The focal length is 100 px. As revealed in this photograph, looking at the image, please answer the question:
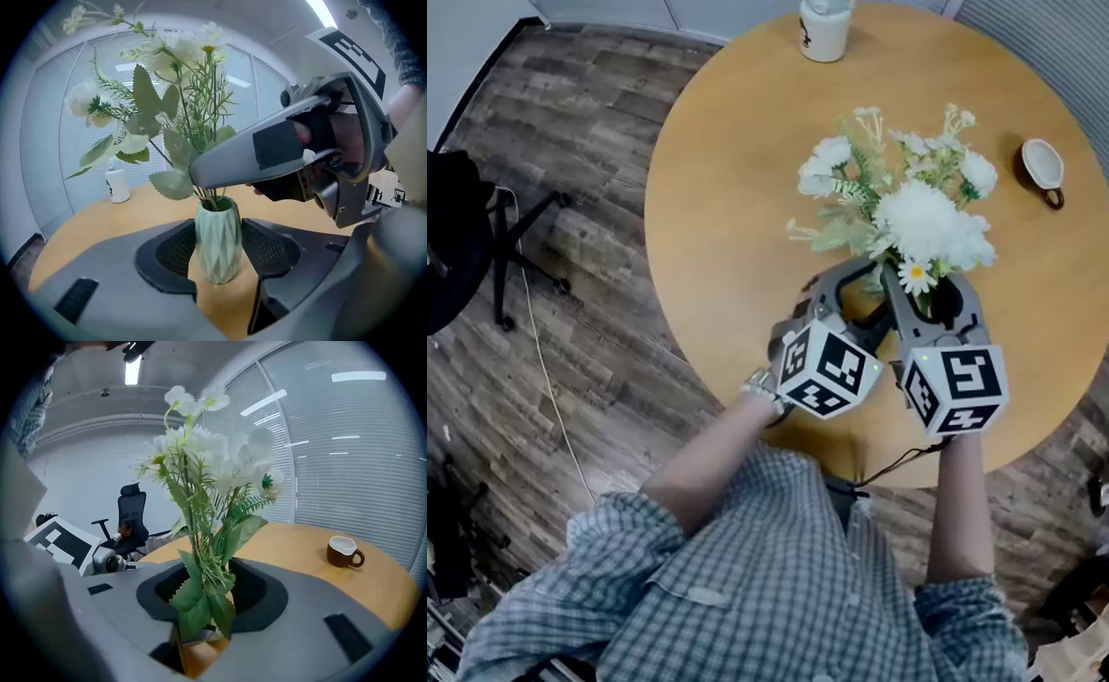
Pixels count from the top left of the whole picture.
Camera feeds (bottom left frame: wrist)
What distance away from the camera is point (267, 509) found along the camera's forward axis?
2.579 feet

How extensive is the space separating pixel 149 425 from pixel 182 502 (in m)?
3.028

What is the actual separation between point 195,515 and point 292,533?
1.788 ft

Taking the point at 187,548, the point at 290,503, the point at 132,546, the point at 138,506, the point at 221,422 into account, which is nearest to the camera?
the point at 187,548

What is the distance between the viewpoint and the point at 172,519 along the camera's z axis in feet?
7.443

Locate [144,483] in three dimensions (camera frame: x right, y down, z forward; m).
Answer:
(-1.496, -0.579, 1.906)

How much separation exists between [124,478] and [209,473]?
2560mm

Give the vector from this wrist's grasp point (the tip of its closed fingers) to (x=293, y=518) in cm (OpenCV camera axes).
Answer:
(57.7, 1.0, 50.2)

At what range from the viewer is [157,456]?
74mm

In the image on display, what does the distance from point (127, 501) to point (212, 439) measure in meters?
1.588

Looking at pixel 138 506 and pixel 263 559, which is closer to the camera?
pixel 263 559

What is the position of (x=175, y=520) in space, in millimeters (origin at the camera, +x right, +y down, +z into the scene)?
(-927, 257, 2308)

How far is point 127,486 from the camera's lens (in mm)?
1141

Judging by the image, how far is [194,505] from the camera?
0.275ft

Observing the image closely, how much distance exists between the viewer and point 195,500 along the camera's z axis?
8.3 centimetres

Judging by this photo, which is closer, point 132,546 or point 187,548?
point 187,548

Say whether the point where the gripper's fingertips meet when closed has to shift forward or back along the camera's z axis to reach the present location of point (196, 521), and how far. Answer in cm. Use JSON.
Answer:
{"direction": "back", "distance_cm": 2.0}

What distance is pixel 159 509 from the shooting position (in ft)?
6.932

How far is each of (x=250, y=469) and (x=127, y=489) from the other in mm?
1647

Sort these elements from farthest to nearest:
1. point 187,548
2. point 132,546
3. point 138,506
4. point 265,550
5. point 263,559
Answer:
point 138,506, point 132,546, point 187,548, point 265,550, point 263,559

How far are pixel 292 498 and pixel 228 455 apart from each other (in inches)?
29.73

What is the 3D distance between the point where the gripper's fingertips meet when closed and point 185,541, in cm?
41.3

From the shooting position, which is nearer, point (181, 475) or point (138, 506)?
point (181, 475)

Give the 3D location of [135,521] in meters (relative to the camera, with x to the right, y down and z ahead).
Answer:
(-0.824, 0.120, 0.894)

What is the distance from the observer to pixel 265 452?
0.246 ft

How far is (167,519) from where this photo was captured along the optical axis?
2.220 m

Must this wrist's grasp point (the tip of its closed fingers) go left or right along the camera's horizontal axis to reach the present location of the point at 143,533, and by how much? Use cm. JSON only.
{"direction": "left", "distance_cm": 82.5}
